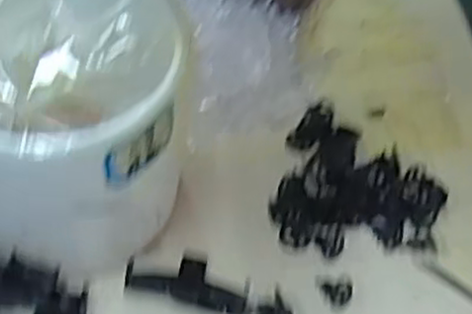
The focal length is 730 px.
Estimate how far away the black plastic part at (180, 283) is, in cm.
25.2
